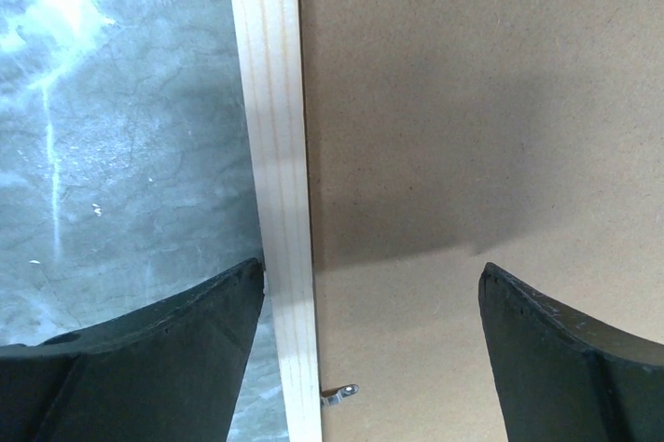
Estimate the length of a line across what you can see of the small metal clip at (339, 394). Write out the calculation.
Actual span ≈ 1.8 cm
Opposite edges: (321, 400), (358, 390)
Apparent span = √((358 - 321)² + (400 - 390)²) = 38 px
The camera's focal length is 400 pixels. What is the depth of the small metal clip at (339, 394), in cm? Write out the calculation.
Distance from the camera = focal length · actual span / apparent span = 400 · 1.8 / 38 = 18.9 cm
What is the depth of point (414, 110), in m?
0.127
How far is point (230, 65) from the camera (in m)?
0.113
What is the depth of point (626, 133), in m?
0.148
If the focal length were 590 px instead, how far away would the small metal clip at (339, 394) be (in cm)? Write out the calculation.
Distance from the camera = focal length · actual span / apparent span = 590 · 1.8 / 38 = 27.9 cm
